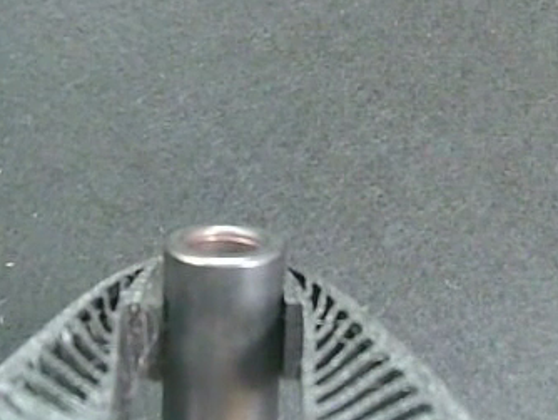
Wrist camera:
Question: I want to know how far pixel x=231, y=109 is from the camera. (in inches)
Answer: 7.6 in, roughly.

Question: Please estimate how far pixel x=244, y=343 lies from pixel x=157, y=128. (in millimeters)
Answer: About 83 mm apart.

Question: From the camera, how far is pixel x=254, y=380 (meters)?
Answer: Estimated at 0.122 m.

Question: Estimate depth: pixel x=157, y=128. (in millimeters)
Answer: That's 187 mm.

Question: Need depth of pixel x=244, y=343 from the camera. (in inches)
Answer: Roughly 4.7 in from the viewpoint.

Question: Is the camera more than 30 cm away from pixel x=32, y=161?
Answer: no

